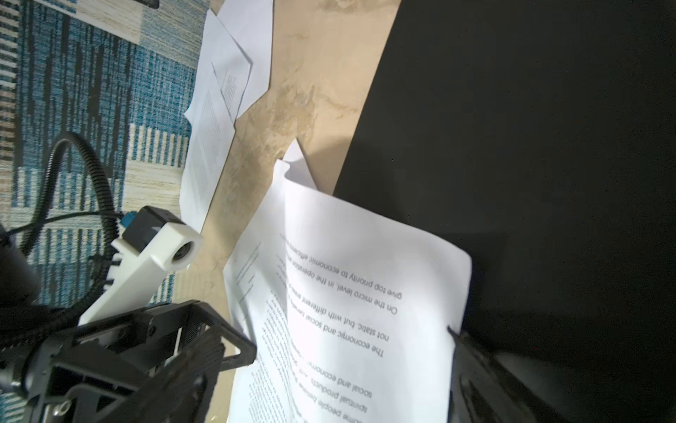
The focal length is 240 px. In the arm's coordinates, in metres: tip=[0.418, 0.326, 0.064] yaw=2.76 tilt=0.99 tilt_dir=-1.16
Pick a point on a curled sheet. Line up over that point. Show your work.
Curled sheet: at (366, 256)
Going straight down, the gripper lands at: (387, 324)
Error right in the image ≈ -0.009 m
Error up in the image ≈ 0.031 m
Image right, in the arm's axes = (cos(yaw), sin(yaw)) = (cos(2.76), sin(2.76)) = (-0.928, 0.372)
Image up, in the arm's axes = (-sin(yaw), cos(yaw)) = (-0.372, -0.928)
Move = error right · image right + error up · image up = -0.009 · (-0.928, 0.372) + 0.031 · (-0.372, -0.928) = (-0.003, -0.032) m
Target = tip + move = (0.418, 0.326) + (-0.003, -0.032) = (0.415, 0.294) m
Length of the move = √((-0.003)² + (-0.032)²) = 0.032 m
Lined up before the move (within 0.02 m)? 0.032 ≥ 0.02, so no
